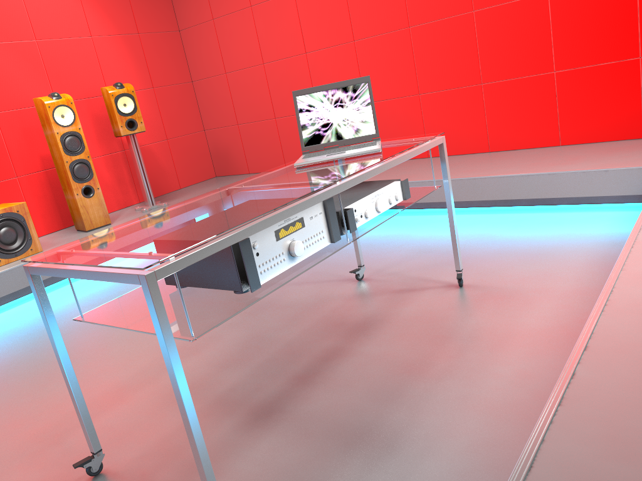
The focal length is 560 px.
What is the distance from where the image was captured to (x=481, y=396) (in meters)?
1.67

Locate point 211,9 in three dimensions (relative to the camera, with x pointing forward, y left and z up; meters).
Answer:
(5.23, 1.03, 2.18)

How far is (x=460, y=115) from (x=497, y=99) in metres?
0.30

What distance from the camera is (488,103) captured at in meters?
4.03

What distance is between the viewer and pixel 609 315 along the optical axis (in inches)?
58.3

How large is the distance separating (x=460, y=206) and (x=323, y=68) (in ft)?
5.99

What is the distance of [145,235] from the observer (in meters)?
1.50

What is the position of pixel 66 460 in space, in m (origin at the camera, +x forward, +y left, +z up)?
(1.78, 0.82, -0.71)

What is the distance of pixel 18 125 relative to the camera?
434cm

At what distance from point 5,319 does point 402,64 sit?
3.28 meters

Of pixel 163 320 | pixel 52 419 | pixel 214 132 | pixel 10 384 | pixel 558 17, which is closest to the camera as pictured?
pixel 163 320

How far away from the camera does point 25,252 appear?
12.5 feet

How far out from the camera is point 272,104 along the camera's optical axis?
17.0 feet

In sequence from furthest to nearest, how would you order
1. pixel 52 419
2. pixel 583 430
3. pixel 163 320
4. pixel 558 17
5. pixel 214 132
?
pixel 214 132 → pixel 558 17 → pixel 52 419 → pixel 163 320 → pixel 583 430

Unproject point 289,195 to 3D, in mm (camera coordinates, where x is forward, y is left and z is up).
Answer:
(1645, 94, 134)

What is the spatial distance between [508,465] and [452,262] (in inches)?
59.2

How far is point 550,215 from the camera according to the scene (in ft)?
10.6

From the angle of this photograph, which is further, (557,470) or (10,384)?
(10,384)

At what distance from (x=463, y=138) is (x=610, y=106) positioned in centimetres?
102

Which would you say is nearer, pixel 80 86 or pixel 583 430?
pixel 583 430

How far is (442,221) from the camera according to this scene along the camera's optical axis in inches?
140

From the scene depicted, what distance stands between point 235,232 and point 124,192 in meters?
4.05

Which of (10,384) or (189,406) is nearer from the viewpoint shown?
(189,406)
